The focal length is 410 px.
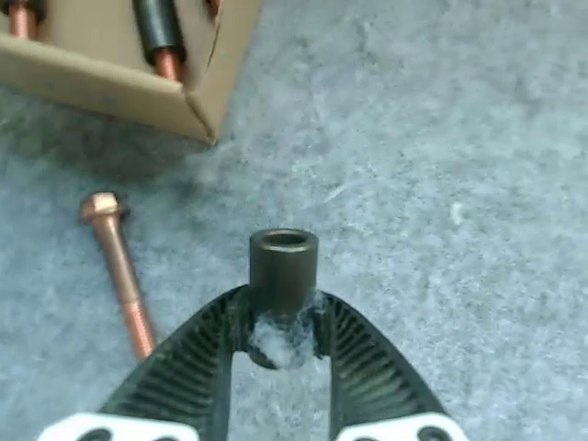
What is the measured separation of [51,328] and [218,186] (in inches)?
3.62

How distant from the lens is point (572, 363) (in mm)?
177

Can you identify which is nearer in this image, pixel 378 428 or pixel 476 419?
pixel 378 428

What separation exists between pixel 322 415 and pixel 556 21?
0.680 ft

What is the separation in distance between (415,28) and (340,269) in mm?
116

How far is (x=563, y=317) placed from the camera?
0.179 metres

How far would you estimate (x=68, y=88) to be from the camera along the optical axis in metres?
0.159

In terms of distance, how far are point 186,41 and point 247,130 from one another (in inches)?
1.94

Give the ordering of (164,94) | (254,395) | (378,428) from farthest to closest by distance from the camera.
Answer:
1. (254,395)
2. (164,94)
3. (378,428)

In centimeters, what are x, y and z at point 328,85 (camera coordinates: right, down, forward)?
(1.1, -6.1, 18.8)

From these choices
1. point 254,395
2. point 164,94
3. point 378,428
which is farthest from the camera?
point 254,395

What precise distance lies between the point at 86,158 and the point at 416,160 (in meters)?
0.146

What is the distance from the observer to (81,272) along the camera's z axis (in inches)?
7.02

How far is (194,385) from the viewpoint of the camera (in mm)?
86

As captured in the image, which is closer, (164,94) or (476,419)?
(164,94)

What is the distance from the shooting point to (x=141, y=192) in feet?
0.598

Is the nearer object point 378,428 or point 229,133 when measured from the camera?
point 378,428

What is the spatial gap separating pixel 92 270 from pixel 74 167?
0.046 metres

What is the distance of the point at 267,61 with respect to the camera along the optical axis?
18.9 centimetres

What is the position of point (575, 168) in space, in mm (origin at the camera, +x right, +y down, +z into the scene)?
(121, -23, 186)

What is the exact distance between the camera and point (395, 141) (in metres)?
0.186

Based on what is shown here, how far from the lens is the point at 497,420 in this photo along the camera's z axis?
174 millimetres

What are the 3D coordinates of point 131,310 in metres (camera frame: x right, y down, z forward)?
(-0.071, 0.037, 0.171)
